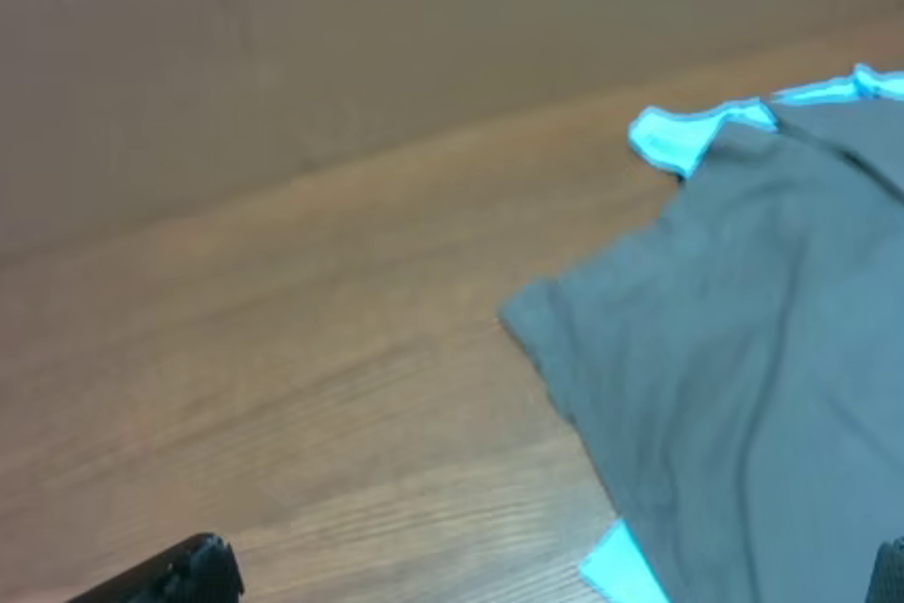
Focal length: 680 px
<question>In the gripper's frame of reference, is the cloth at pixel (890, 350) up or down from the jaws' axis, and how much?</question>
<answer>down: 0.113 metres</answer>
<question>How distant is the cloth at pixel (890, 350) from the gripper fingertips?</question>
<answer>approx. 0.375 metres</answer>
